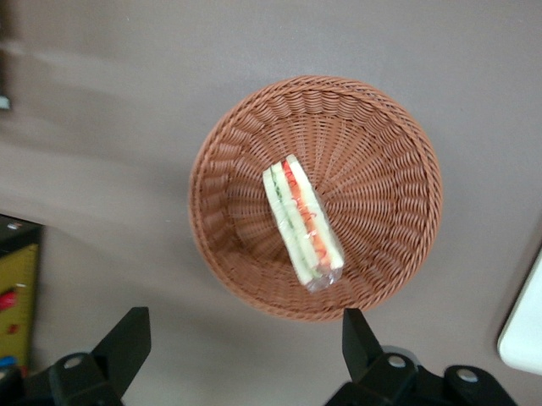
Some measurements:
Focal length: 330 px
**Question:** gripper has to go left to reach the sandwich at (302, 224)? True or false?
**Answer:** False.

